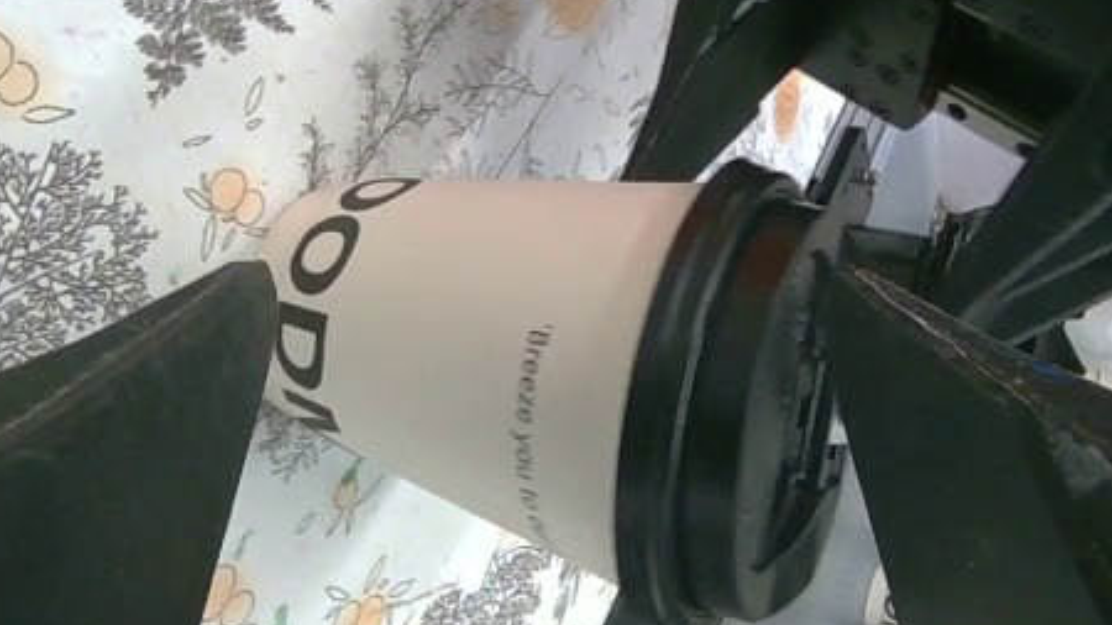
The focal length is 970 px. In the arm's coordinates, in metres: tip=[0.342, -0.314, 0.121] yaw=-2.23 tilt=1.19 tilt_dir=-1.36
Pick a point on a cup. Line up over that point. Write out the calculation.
Cup: at (574, 359)
Where the gripper would land: (152, 234)
Gap right in the image ≈ 0.014 m
Gap up in the image ≈ -0.015 m
Image right, in the arm's axes = (cos(yaw), sin(yaw)) = (cos(-2.23), sin(-2.23)) = (-0.612, -0.790)
Image up, in the arm's axes = (-sin(yaw), cos(yaw)) = (0.790, -0.612)
Move = gap right * image right + gap up * image up = 0.014 * (-0.612, -0.790) + (-0.015) * (0.790, -0.612) = (-0.020, -0.002) m
Goal = tip + move = (0.342, -0.314) + (-0.020, -0.002) = (0.322, -0.316) m
Length of the move = sqrt((-0.020)^2 + (-0.002)^2) = 0.02010 m
Already lined up (within 0.02 m)? 0.02010 >= 0.02, so no
